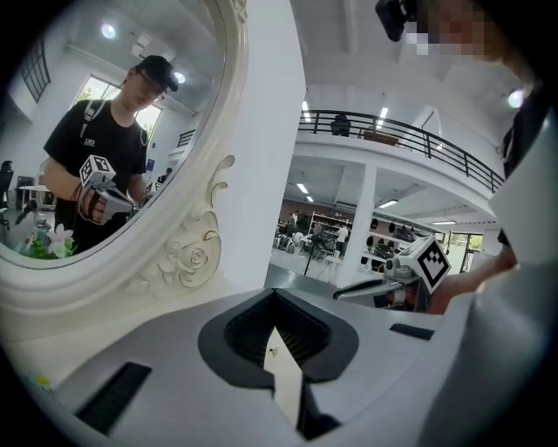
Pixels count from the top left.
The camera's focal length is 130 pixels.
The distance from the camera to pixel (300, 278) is 2.4 m.
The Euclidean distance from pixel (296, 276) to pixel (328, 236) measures 2.5 m.
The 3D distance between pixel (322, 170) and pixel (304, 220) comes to 2.1 m.
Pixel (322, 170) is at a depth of 3.0 m.
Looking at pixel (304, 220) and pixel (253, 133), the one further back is pixel (304, 220).
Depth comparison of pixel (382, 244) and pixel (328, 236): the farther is pixel (328, 236).
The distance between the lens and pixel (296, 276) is 2.5 m.
